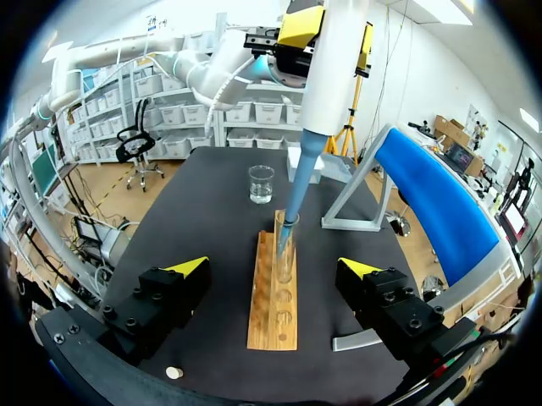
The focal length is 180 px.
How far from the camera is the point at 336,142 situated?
7.444 ft

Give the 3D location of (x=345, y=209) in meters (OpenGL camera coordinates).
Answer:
(0.203, -0.034, -0.480)

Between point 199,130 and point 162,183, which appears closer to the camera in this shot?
point 162,183

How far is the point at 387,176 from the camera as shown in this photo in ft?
1.033

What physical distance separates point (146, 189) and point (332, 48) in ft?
7.075

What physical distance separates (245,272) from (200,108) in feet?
5.845

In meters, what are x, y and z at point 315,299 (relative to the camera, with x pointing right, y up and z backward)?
(0.074, -0.185, -0.281)

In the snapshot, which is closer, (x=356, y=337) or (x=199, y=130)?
(x=356, y=337)

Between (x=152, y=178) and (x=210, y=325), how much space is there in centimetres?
211.3

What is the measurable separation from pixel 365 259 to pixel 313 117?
36.7 cm

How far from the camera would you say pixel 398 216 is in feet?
5.133

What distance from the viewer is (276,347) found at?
0.154 m

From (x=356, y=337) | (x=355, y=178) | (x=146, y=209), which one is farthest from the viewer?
(x=146, y=209)

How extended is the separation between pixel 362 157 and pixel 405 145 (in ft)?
8.480

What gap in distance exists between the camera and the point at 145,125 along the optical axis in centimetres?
166.7

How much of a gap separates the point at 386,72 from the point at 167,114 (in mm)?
2857

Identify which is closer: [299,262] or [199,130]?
[299,262]

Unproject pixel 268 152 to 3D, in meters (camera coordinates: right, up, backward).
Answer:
(-0.023, 0.184, -0.721)

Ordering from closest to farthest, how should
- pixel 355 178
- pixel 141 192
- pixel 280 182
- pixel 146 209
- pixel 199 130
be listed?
pixel 355 178
pixel 280 182
pixel 146 209
pixel 141 192
pixel 199 130

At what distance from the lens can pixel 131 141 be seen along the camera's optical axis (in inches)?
52.40

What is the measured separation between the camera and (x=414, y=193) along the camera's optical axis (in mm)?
178

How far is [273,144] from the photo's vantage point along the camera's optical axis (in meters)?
1.961

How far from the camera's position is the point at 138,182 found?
1721 millimetres
